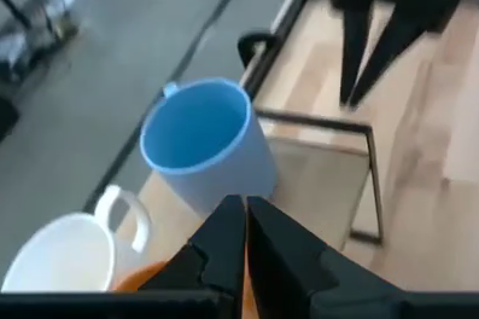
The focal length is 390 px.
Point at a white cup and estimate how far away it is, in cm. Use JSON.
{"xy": [75, 256], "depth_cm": 24.9}
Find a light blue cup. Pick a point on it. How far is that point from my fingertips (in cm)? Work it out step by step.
Where the fingertips would meet: at (244, 212), depth ≈ 11.0 cm
Light blue cup: at (203, 141), depth ≈ 32.6 cm
Ahead = object depth - fingertip depth = 32.6 - 11.0 = 21.6 cm
Right of the fingertips ≈ -1.5 cm
Down from the fingertips ≈ -2.1 cm
Distance = √(ahead² + right² + down²) = √(21.6² + (-1.5)² + (-2.1)²) = 21.8 cm
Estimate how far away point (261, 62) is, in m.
0.644
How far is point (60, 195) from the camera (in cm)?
204.9
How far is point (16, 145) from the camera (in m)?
2.508
